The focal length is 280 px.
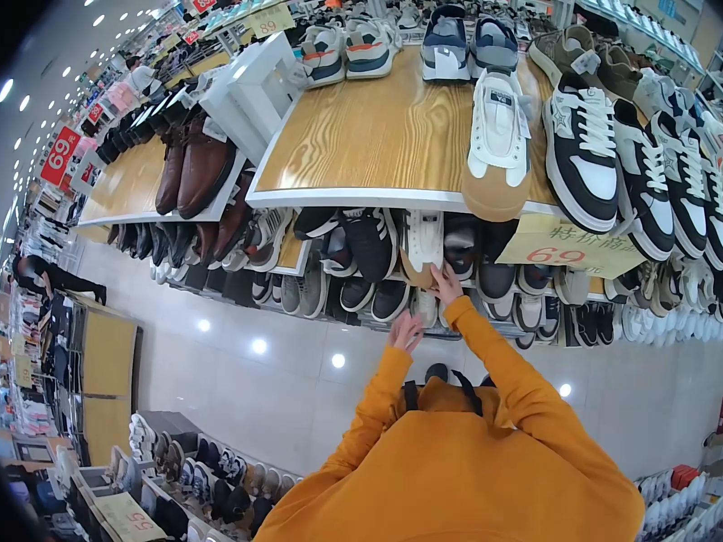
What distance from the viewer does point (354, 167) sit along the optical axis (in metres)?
0.40

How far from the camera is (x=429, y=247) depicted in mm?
579

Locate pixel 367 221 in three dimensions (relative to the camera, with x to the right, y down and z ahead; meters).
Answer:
(0.011, -0.104, 0.579)

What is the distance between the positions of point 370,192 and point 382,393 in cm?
34.7

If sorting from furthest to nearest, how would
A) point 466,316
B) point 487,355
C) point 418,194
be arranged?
point 466,316, point 487,355, point 418,194

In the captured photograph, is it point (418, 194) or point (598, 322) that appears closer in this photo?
point (418, 194)

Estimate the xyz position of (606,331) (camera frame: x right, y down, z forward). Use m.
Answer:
(0.960, 0.228, 0.754)

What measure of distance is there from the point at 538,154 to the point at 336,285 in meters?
0.84

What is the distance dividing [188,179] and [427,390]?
66.5cm

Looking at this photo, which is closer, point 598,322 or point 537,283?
point 537,283

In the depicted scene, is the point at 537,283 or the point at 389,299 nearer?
the point at 537,283

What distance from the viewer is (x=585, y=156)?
240 millimetres

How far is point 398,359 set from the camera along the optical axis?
1.647 ft

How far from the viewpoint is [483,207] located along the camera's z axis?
0.974ft

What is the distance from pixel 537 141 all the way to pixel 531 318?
0.56 meters

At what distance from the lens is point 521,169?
0.28 m

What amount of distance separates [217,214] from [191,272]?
2.679 ft

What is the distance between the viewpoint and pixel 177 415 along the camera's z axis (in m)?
1.42

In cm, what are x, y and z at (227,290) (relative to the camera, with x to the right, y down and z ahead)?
(-68.2, 9.3, 128.9)

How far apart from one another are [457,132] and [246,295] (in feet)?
4.19

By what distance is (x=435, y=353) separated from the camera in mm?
1310

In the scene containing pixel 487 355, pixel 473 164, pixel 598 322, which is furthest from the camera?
pixel 598 322

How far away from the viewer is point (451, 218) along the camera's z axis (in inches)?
23.76
